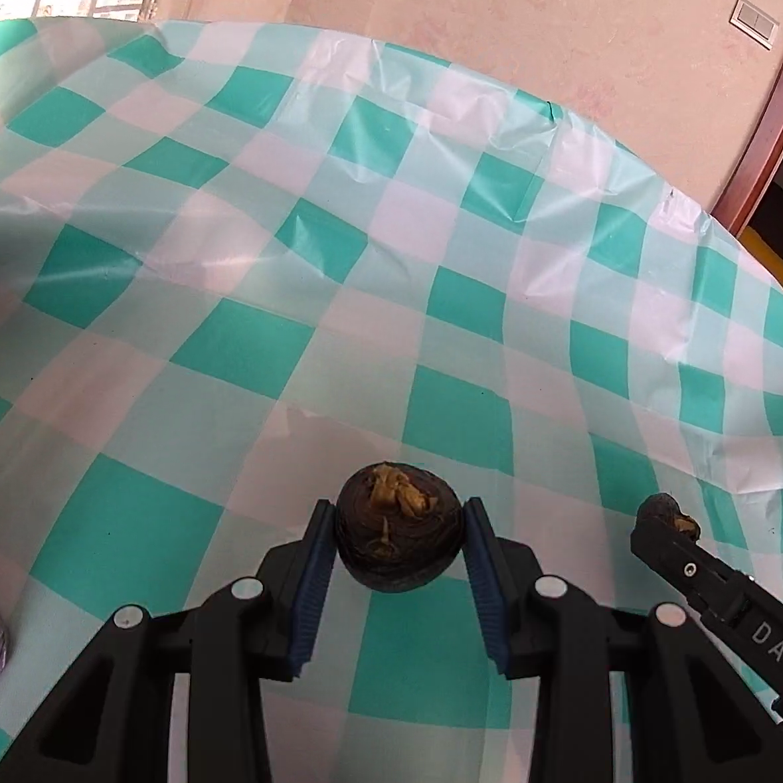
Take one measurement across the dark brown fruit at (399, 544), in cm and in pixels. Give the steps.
True size ≈ 3.7 cm
Endpoints: (397, 464), (401, 591)
Size in the image = √((401 - 397)² + (591 - 464)²) = 127 px
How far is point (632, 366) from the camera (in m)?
0.295
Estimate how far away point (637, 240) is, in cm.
29.1
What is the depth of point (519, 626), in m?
0.069
